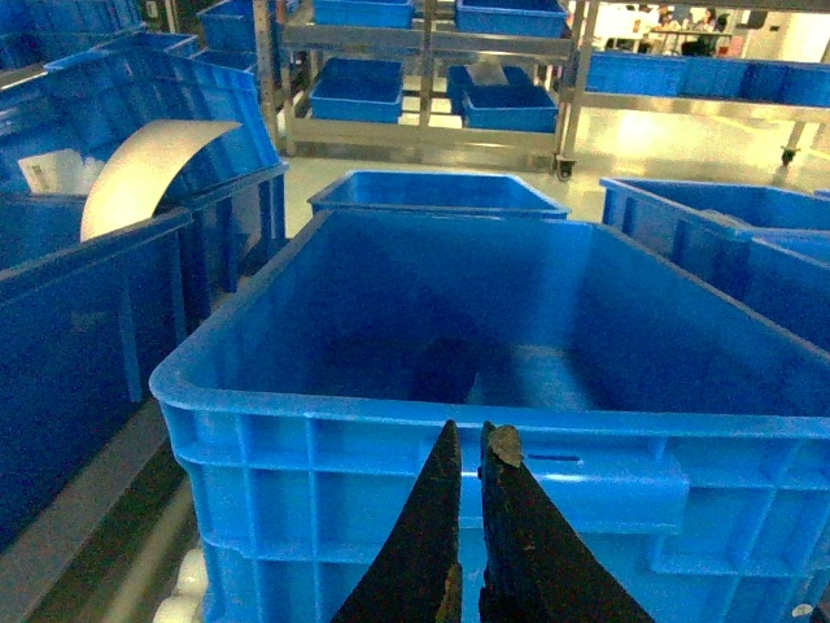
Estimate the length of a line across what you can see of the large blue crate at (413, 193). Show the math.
Physical size ≈ 32.0 cm
Edges: (321, 191), (546, 196)
Size in the image = √((546 − 321)² + (196 − 191)²) = 225 px
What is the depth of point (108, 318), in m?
0.425
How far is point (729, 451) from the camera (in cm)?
20.4
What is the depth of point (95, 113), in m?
0.568
